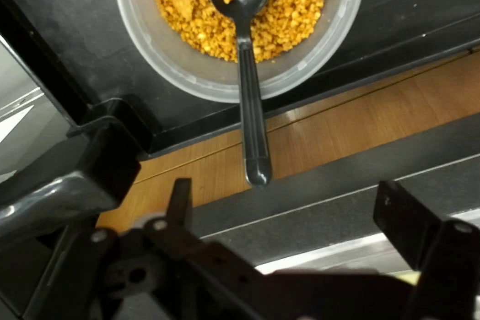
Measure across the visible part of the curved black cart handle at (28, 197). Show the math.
Actual size ≈ 4.2 cm
Edges: (19, 171), (41, 233)
Size in pixels = √((41 − 19)² + (233 − 171)²) = 66 px
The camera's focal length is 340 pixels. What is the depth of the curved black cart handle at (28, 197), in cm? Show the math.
Depth = focal length × actual size ÷ size in pixels = 340 × 4.2 ÷ 66 = 21.6 cm
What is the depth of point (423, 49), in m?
0.207
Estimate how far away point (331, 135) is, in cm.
34.6
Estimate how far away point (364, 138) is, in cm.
32.2
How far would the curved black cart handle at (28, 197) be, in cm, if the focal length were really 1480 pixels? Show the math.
Depth = focal length × actual size ÷ size in pixels = 1480 × 4.2 ÷ 66 = 94.2 cm
